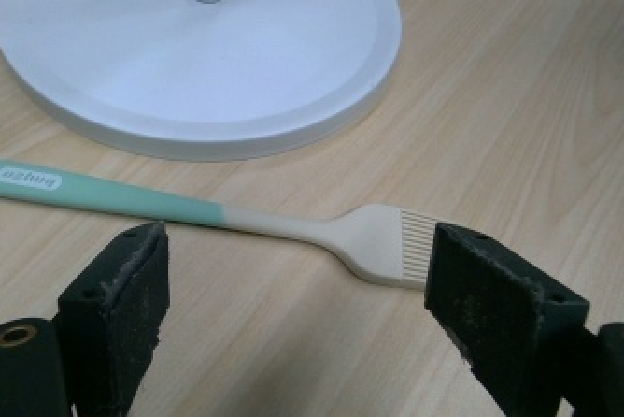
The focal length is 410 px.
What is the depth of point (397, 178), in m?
0.178
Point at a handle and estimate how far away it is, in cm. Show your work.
Position in the image: (0, 178)
Endpoints: (83, 208), (89, 177)
Apparent size = √((89 − 83)² + (208 − 177)²) = 32 px
Real size ≈ 1.2 cm
Distance from the camera = focal length × real size / apparent size = 410 × 1.2 / 32 = 15.4 cm
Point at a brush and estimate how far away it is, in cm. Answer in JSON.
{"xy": [380, 236], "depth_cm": 15.4}
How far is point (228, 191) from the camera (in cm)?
16.7
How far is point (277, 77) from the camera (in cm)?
18.9
